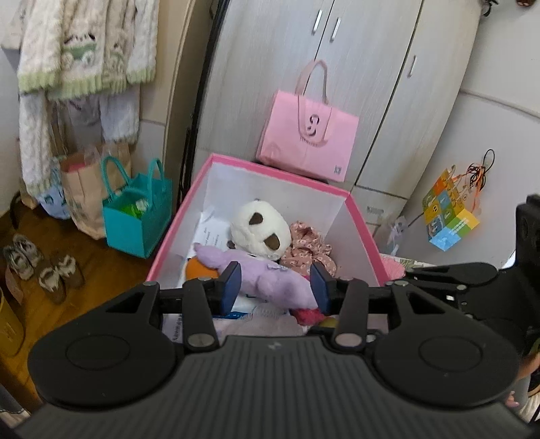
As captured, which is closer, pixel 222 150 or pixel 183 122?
pixel 222 150

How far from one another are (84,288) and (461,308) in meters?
1.180

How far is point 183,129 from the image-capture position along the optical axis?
44.77 inches

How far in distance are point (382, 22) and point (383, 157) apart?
58.8 centimetres

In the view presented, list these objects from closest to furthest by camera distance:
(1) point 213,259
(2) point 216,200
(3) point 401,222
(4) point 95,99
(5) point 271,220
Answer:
1. (1) point 213,259
2. (5) point 271,220
3. (2) point 216,200
4. (4) point 95,99
5. (3) point 401,222

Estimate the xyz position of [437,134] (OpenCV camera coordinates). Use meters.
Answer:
(0.776, -0.348, 0.969)

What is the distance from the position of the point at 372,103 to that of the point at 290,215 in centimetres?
76.6

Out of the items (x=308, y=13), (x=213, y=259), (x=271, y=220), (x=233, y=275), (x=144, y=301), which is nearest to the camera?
(x=144, y=301)

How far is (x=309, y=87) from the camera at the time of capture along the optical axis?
849mm

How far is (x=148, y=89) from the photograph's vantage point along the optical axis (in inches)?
35.18

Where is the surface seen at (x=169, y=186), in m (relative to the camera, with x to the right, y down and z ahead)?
(-0.415, -0.089, 0.958)

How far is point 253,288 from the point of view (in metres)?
0.218

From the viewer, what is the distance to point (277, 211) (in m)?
0.333

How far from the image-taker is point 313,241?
314 mm

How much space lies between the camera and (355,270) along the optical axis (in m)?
0.283

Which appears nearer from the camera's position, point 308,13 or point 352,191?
point 308,13

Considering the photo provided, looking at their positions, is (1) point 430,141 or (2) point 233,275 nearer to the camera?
(2) point 233,275

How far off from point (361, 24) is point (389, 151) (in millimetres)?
558

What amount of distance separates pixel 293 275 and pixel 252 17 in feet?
2.838

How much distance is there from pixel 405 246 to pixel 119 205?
1280 mm

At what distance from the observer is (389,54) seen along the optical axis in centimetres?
77.3

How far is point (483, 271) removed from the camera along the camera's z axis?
14.3 centimetres

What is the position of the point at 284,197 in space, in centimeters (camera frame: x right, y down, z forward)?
(1.6, -1.6, 35.5)
